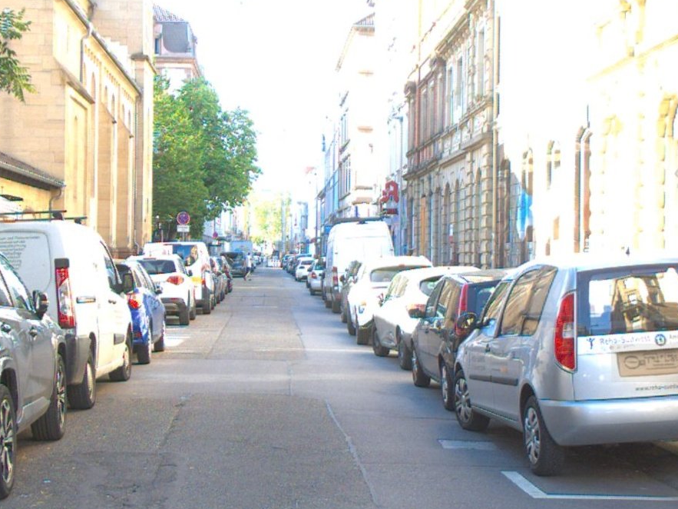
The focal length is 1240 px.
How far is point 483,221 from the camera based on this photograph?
32808 millimetres

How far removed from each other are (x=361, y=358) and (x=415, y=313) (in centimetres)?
535

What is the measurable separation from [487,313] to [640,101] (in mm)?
9370

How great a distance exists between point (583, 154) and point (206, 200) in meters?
52.1

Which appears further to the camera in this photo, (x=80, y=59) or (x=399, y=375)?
(x=80, y=59)

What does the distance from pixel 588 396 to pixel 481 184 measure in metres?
25.8

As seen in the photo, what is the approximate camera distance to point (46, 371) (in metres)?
9.67

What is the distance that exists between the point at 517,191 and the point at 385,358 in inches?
389

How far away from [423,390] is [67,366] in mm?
6193

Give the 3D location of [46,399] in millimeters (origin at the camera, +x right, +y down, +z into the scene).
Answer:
(-2361, 1112, 9921)

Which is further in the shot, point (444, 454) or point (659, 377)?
point (444, 454)

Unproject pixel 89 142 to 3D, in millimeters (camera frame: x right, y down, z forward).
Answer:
(-8377, -3565, 41287)

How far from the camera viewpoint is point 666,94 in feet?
61.1

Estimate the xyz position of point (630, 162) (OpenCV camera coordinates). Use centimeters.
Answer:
(467, -140, 2006)

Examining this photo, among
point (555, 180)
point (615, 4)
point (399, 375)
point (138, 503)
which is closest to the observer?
point (138, 503)

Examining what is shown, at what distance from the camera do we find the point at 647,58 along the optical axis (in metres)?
19.3

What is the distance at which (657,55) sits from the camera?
19.0m

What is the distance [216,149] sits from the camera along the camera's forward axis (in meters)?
78.5

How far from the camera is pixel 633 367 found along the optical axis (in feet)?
29.5

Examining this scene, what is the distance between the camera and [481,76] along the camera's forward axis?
34.7 metres

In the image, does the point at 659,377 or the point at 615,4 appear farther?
the point at 615,4

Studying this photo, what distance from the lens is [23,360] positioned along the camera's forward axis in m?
8.70

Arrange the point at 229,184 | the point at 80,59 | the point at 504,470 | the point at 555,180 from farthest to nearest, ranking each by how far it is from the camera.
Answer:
the point at 229,184 → the point at 80,59 → the point at 555,180 → the point at 504,470
